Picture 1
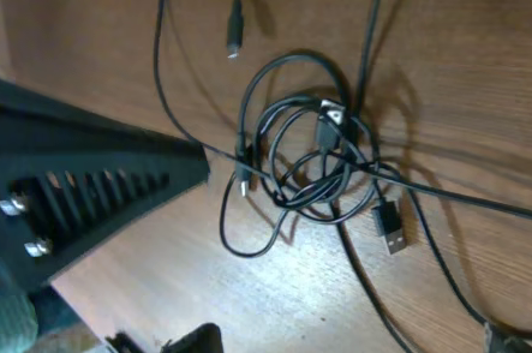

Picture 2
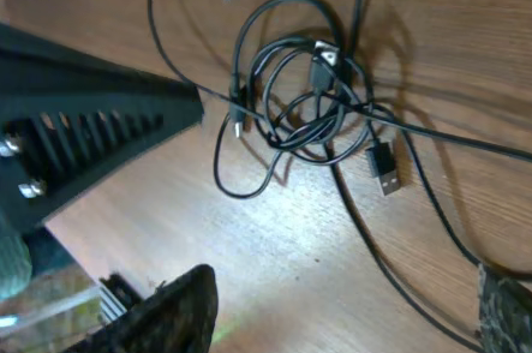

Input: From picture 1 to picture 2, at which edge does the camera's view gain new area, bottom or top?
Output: bottom
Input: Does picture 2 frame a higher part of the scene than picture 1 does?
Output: no
